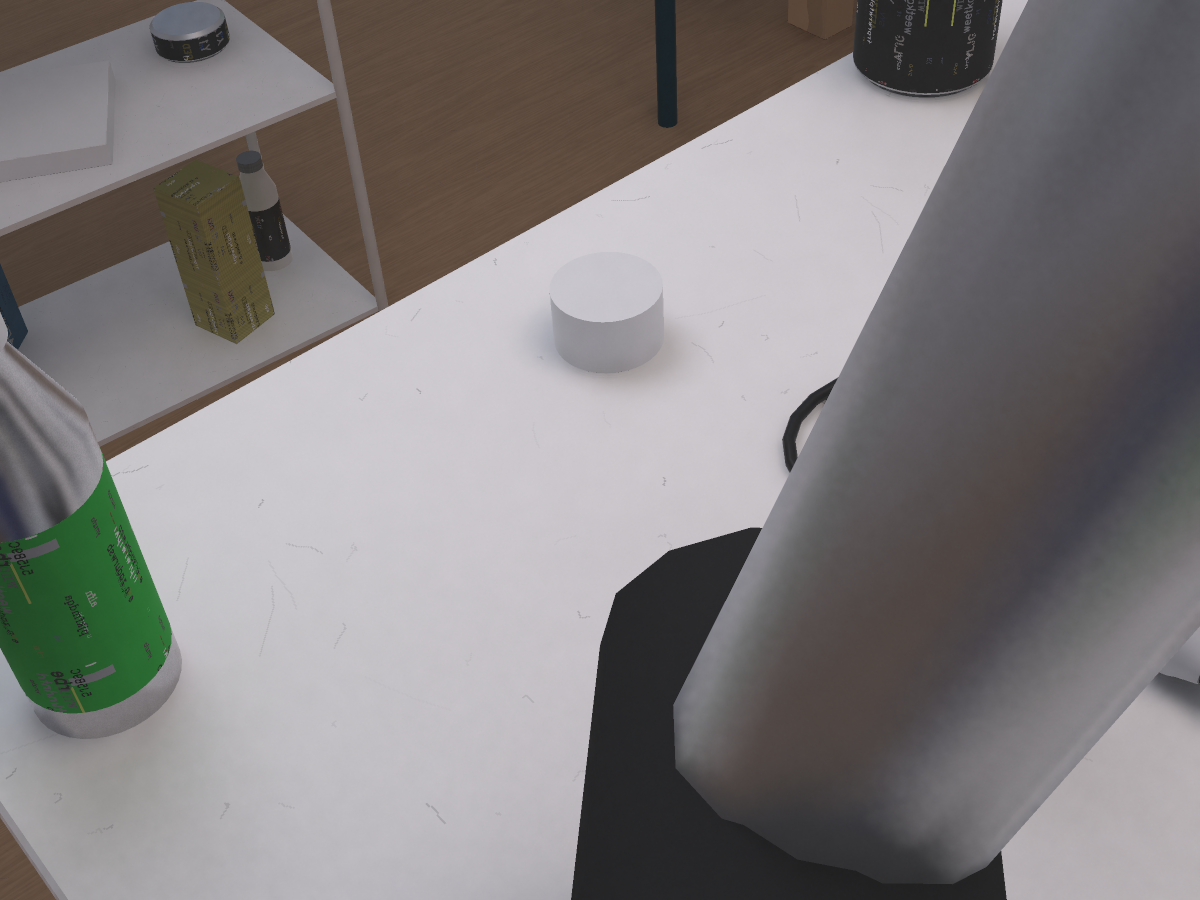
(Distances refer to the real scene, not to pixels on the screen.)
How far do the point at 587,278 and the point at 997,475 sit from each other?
43.2 cm

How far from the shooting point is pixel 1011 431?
21.3 centimetres

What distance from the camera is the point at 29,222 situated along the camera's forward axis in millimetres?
1488

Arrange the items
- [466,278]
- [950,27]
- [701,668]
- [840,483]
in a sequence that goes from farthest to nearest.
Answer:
[950,27]
[466,278]
[701,668]
[840,483]

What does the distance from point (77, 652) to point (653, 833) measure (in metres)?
0.25

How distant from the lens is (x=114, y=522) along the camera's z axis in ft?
1.55

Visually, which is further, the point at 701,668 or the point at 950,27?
the point at 950,27

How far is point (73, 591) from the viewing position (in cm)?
46.6

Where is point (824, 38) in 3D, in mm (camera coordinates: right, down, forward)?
(340, -623, 2255)

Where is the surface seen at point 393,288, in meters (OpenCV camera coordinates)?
(-0.260, -0.203, 1.875)

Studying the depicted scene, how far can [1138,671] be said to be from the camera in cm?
24.4

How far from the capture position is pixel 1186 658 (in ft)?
1.61

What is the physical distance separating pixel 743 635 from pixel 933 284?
0.09m

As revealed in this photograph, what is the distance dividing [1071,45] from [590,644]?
14.53 inches

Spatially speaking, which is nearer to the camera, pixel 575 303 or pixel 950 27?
pixel 575 303

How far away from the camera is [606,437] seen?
1.995ft

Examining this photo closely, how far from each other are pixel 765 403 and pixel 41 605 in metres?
0.29

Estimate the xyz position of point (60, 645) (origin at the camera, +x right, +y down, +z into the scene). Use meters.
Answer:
(-0.173, 0.063, 0.478)

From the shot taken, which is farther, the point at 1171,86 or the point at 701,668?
the point at 701,668

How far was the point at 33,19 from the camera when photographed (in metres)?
2.44

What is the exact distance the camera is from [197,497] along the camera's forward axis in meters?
0.59

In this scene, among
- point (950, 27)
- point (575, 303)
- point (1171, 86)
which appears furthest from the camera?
point (950, 27)

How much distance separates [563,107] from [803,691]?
1.97 metres
